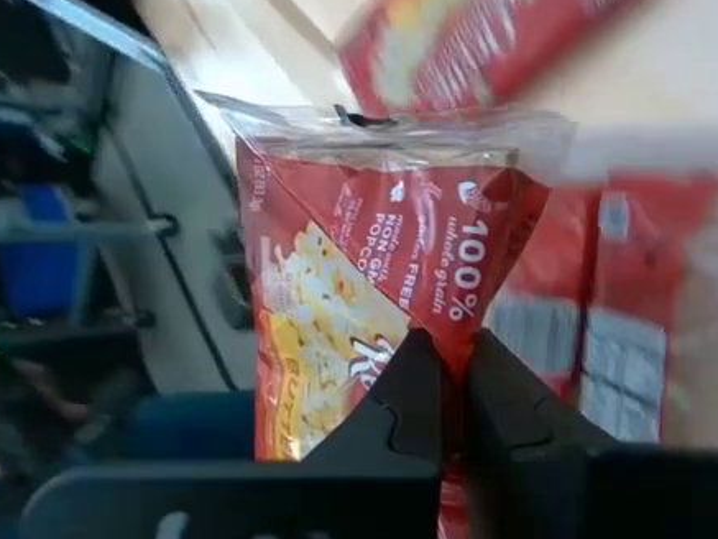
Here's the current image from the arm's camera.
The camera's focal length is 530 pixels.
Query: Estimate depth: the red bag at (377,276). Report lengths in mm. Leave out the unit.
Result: 118
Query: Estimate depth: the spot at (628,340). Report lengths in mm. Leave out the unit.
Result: 183
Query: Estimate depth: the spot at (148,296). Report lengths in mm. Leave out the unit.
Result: 2926
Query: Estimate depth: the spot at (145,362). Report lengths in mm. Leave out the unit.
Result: 3023
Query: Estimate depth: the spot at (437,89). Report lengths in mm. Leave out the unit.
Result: 266
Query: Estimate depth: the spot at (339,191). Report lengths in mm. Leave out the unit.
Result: 130
